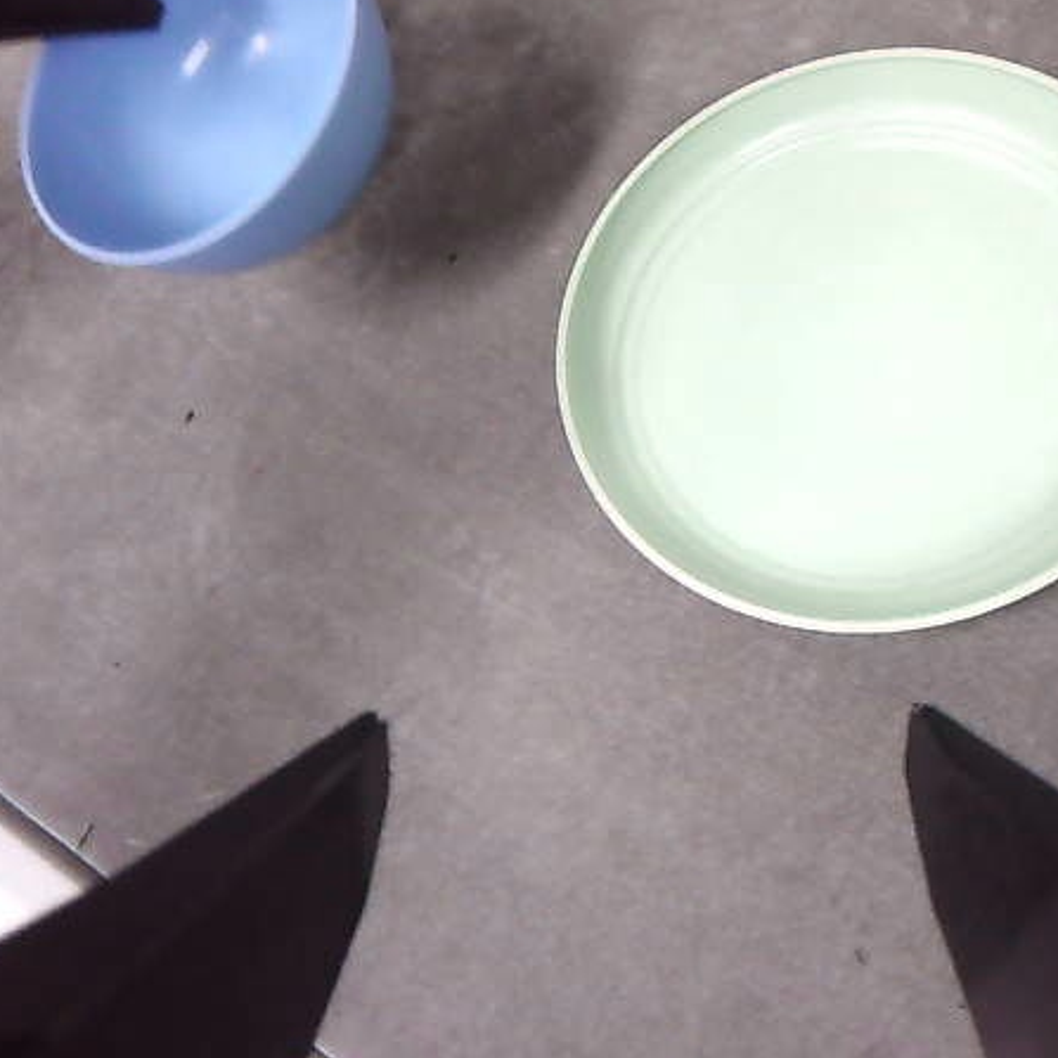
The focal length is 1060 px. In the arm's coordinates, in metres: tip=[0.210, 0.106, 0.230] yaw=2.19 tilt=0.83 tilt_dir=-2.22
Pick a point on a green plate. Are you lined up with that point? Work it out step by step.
Green plate: at (888, 327)
Going straight down, the gripper lands at: (868, 875)
Gap right in the picture ≈ 0.020 m
Gap up in the picture ≈ 0.169 m
Picture right, in the arm's axes = (cos(yaw), sin(yaw)) = (cos(2.19), sin(2.19)) = (-0.580, 0.814)
Picture up, in the arm's axes = (-sin(yaw), cos(yaw)) = (-0.814, -0.580)
Move = gap right * picture right + gap up * picture up = 0.020 * (-0.580, 0.814) + 0.169 * (-0.814, -0.580) = (-0.149, -0.082) m
Target = tip + move = (0.210, 0.106) + (-0.149, -0.082) = (0.061, 0.024) m
Length of the move = sqrt((-0.149)^2 + (-0.082)^2) = 0.170 m
Lined up (within 0.02 m)? 0.170 >= 0.02, so no
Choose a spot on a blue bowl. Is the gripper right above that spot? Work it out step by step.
Blue bowl: at (204, 143)
Going straight down, the gripper lands at: (868, 875)
Gap right in the picture ≈ -0.217 m
Gap up in the picture ≈ 0.253 m
Picture right, in the arm's axes = (cos(yaw), sin(yaw)) = (cos(2.19), sin(2.19)) = (-0.580, 0.814)
Picture up, in the arm's axes = (-sin(yaw), cos(yaw)) = (-0.814, -0.580)
Move = gap right * picture right + gap up * picture up = -0.217 * (-0.580, 0.814) + 0.253 * (-0.814, -0.580) = (-0.080, -0.323) m
Target = tip + move = (0.210, 0.106) + (-0.080, -0.323) = (0.130, -0.217) m
Length of the move = sqrt((-0.080)^2 + (-0.323)^2) = 0.333 m
Lined up (within 0.02 m)? 0.333 >= 0.02, so no
